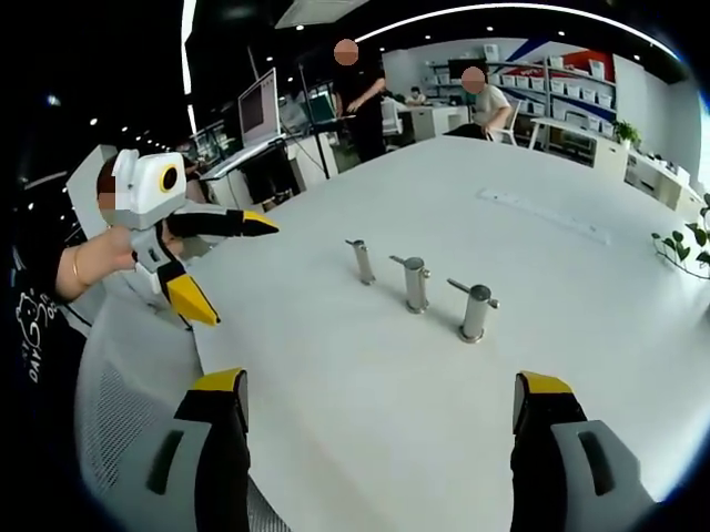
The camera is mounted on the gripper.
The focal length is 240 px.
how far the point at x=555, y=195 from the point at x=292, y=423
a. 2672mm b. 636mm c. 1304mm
b

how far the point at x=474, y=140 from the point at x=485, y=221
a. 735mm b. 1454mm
a

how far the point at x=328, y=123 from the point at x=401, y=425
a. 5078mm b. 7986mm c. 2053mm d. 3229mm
c

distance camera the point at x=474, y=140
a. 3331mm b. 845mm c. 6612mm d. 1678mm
b

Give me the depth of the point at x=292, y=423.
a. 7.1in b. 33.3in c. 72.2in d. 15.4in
a

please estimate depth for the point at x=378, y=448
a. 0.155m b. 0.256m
a

